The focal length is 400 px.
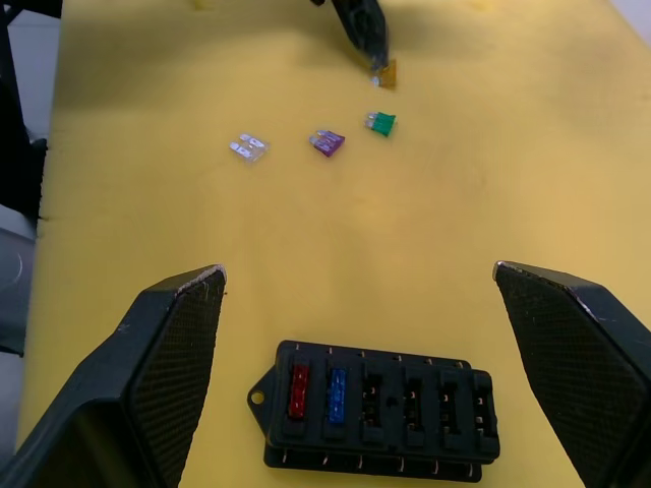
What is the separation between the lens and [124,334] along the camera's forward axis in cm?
6.5

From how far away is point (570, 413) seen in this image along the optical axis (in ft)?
0.242

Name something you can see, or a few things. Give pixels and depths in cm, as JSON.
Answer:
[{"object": "black rectangular fuse box", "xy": [373, 412], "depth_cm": 15.5}]

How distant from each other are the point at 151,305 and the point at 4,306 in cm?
37.6

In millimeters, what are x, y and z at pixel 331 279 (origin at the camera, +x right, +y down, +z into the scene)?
(2, 19, 206)

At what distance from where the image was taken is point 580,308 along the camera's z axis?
2.82 inches

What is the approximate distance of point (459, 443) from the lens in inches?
5.91

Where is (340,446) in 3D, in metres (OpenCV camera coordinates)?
(0.005, 0.076, 0.148)

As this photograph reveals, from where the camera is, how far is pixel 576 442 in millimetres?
72

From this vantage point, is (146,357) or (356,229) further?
(356,229)

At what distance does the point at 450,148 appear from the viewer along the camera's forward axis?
263 millimetres

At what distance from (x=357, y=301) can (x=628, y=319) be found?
13.9cm

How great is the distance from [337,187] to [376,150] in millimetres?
41

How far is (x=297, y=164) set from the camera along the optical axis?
24.0 cm

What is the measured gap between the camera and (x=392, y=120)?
0.855 feet

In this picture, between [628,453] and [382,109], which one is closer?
[628,453]

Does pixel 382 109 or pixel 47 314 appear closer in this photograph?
pixel 47 314
